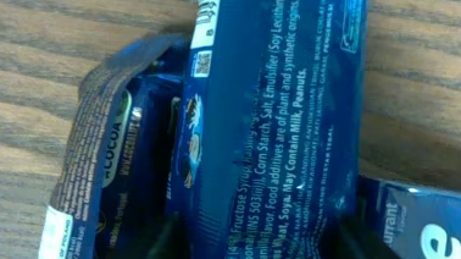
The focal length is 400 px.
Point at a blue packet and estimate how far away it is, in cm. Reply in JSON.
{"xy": [264, 188], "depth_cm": 8.1}
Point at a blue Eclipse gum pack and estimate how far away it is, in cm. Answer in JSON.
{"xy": [444, 229], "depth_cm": 9.7}
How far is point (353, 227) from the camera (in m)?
0.084
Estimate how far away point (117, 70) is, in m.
0.101
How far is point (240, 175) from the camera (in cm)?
8.1
